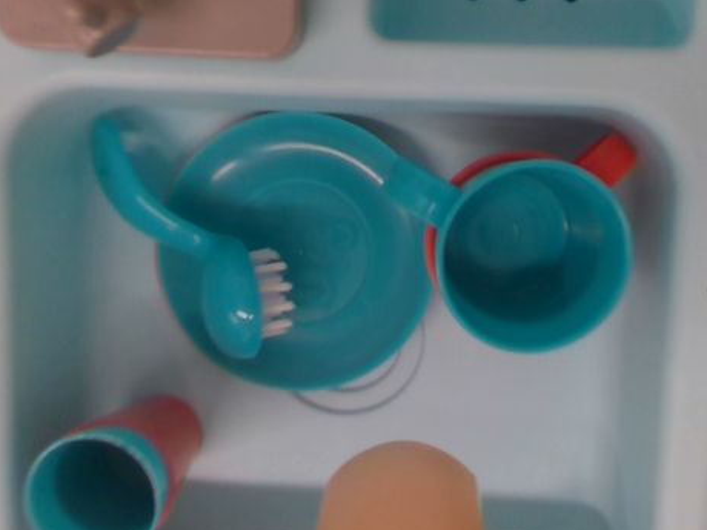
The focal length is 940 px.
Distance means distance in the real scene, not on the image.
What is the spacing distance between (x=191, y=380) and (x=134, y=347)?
0.078 ft

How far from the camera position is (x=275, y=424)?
1.156 ft

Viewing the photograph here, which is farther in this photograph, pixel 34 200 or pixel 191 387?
pixel 191 387

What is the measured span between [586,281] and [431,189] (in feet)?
0.20

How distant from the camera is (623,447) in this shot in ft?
1.06

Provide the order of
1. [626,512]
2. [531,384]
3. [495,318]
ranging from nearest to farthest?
1. [495,318]
2. [626,512]
3. [531,384]

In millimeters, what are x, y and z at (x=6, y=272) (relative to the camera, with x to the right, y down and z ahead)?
(-105, 2, 293)

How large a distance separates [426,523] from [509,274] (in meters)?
0.18

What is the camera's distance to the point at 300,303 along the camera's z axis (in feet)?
1.11

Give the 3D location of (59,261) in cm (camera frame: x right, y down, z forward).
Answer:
(-9.9, -0.1, 32.3)

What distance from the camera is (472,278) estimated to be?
0.32 metres

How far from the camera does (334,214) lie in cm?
33.3

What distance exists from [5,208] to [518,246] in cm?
16.3

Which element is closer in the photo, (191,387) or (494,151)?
(494,151)

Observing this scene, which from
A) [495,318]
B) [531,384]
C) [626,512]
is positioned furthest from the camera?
[531,384]

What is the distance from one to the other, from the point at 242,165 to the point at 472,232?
8.4 cm

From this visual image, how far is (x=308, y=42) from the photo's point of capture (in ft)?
0.89

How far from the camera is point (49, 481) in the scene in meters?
0.30

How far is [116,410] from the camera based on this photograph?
12.85 inches

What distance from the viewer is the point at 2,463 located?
30.2 centimetres

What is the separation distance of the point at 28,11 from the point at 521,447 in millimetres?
221

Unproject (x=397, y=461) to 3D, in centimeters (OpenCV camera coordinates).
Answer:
(0.8, 3.5, 16.9)
